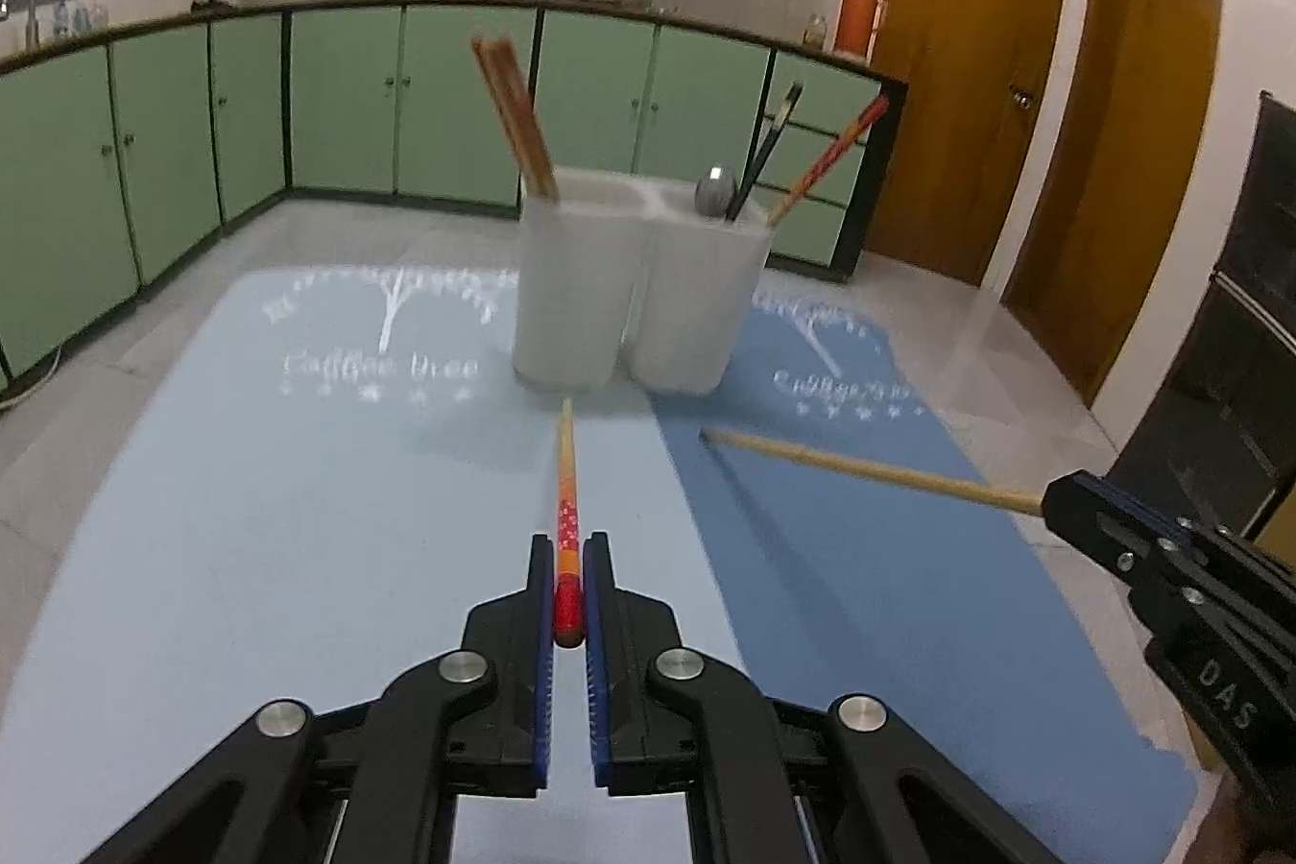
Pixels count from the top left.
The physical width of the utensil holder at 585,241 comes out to 6.8 centimeters.
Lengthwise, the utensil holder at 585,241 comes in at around 14.0 centimeters.
